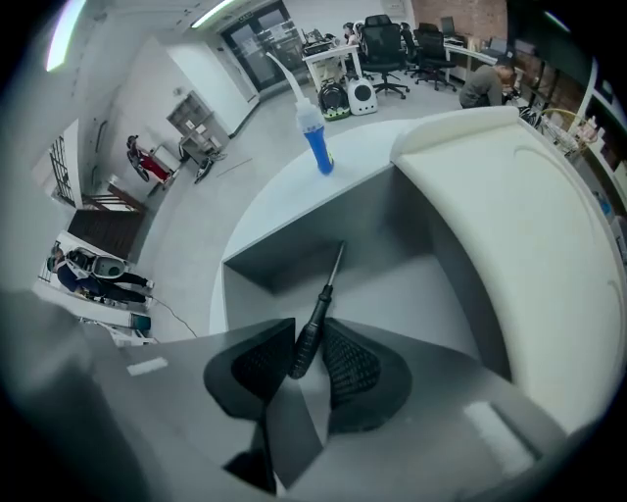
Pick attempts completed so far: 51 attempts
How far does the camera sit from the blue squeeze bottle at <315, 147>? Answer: The blue squeeze bottle at <315, 147> sits about 0.17 m away.
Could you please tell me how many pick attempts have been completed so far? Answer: 51 attempts
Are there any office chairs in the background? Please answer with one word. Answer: Yes
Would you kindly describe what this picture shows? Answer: A gripper with black fingers holds a dark-handled screwdriver over an open grey container, with a blue-and-white bottle on the table and an office-like room behind.
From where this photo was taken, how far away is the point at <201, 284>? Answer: Around 1.20 m.
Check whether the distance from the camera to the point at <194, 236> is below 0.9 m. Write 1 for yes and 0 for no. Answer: 0
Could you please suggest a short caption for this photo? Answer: Gripper holding a screwdriver
